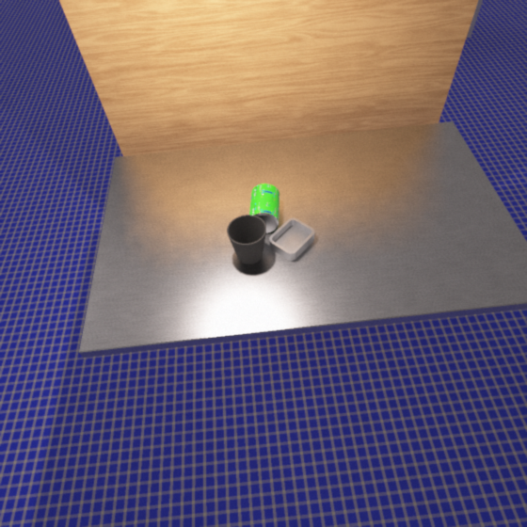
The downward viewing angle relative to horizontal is 53°.
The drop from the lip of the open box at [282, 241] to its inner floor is 21 mm.
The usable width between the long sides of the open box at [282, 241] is 66 mm.
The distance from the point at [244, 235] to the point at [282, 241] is 97 mm.
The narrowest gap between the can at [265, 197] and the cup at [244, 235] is 23 mm.
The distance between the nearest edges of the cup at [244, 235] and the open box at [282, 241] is 17 mm.
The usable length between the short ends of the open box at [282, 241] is 86 mm.
